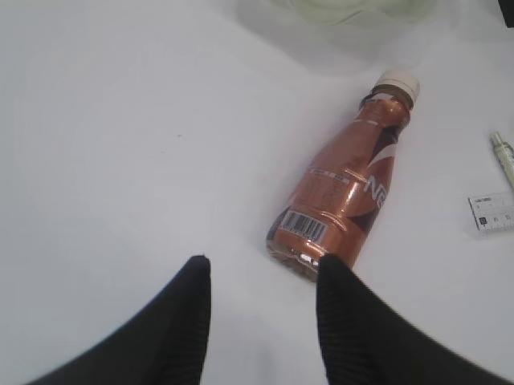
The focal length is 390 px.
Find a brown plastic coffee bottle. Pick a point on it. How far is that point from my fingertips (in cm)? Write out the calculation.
Where the fingertips would meet: pixel (264, 282), depth ≈ 12.0 cm
Brown plastic coffee bottle: pixel (334, 204), depth ≈ 23.9 cm
Forward = object depth - fingertip depth = 23.9 - 12.0 = 11.9 cm
Right of the fingertips ≈ 4.4 cm
Down from the fingertips ≈ -1.6 cm
Total distance = √(forward² + right² + down²) = √(11.9² + 4.4² + (-1.6)²) = 12.8 cm
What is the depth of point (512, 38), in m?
0.359
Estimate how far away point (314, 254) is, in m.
0.231
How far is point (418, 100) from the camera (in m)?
0.332
